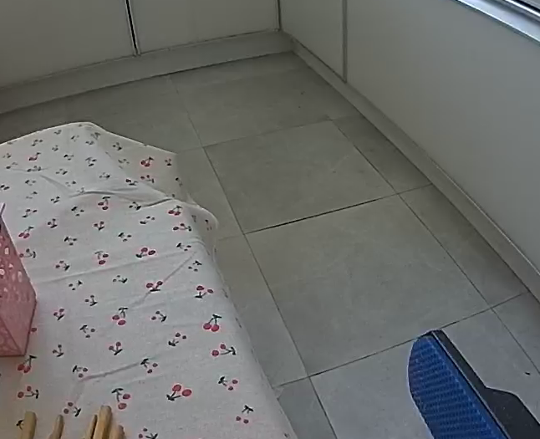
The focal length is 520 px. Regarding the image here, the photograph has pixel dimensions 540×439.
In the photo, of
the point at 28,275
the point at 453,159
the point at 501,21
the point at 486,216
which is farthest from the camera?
the point at 453,159

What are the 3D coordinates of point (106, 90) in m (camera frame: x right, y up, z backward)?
(-0.435, 0.347, -1.308)

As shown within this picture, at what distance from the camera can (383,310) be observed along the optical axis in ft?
2.38

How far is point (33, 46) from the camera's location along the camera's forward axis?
3.778 ft

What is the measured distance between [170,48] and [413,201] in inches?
30.47

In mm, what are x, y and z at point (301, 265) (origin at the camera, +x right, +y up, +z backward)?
(49, -71, -801)

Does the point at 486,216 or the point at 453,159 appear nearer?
the point at 486,216

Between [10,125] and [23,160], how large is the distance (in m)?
0.74

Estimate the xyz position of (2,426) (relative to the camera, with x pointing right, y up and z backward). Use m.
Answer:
(-0.189, -0.153, -0.315)

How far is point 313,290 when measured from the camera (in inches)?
29.94

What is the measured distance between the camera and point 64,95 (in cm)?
127.7

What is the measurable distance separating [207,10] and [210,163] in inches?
19.64

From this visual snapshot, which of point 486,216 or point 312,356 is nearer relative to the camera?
point 312,356

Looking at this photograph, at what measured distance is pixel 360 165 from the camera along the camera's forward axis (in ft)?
3.28

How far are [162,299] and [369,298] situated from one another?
40.9 cm

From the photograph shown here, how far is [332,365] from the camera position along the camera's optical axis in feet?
2.16

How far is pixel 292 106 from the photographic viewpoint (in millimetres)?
1193

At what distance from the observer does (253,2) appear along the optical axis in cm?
129.4

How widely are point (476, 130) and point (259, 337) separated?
0.43 metres

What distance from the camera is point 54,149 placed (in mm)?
588

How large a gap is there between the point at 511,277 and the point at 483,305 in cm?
8.5

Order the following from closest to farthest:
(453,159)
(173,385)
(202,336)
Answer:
(173,385), (202,336), (453,159)

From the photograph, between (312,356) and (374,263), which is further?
(374,263)
